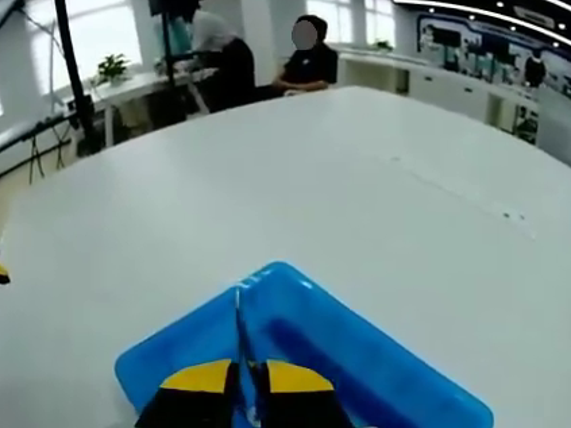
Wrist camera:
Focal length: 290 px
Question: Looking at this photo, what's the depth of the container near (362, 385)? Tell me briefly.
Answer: The depth at the container near (362, 385) is 15.1 centimetres.

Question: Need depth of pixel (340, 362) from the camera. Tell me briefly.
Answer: The range from the camera to pixel (340, 362) is 16.2 centimetres.

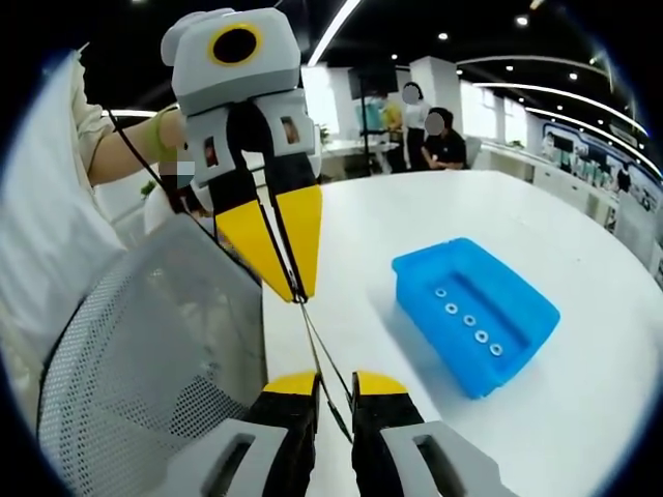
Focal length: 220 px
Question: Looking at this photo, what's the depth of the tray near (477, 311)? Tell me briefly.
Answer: The depth at the tray near (477, 311) is 21.5 centimetres.

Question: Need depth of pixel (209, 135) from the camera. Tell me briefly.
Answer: The range from the camera to pixel (209, 135) is 9.2 centimetres.

